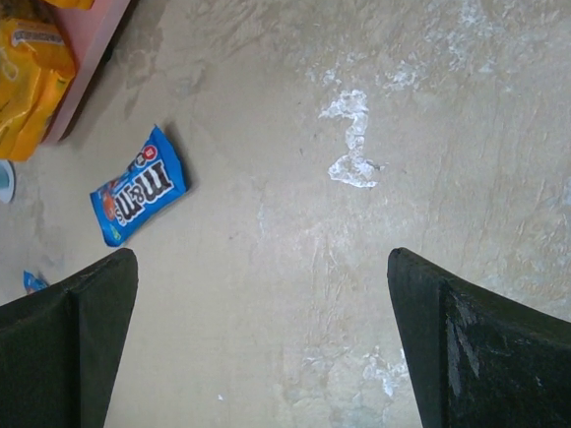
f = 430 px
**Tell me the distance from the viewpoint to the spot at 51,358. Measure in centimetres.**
~8.8 cm.

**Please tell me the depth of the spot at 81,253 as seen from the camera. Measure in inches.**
~19.1 in.

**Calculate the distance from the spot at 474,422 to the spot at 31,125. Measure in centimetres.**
~44.2 cm.

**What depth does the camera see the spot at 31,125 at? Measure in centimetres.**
~40.1 cm.

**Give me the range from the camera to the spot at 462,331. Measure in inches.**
~3.8 in.

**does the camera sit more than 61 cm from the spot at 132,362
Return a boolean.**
False

